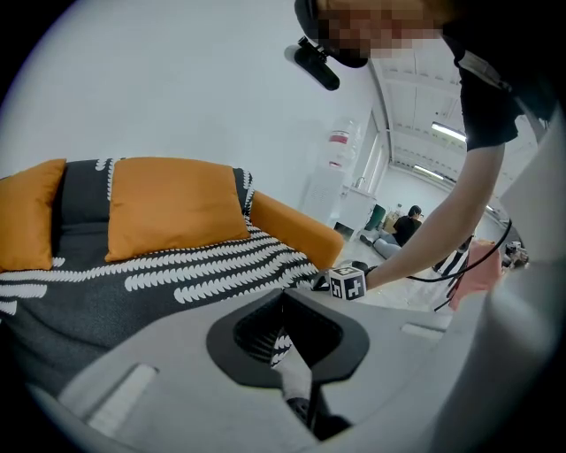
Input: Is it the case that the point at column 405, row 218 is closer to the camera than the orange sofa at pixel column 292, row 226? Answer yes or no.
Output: No.
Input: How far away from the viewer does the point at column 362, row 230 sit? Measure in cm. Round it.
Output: About 256 cm.
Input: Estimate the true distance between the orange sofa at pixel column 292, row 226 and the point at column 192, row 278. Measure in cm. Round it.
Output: About 44 cm.
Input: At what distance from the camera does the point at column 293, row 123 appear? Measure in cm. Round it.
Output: About 87 cm.
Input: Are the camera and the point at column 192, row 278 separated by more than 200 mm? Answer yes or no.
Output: Yes.
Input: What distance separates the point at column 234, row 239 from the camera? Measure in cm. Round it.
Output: About 53 cm.
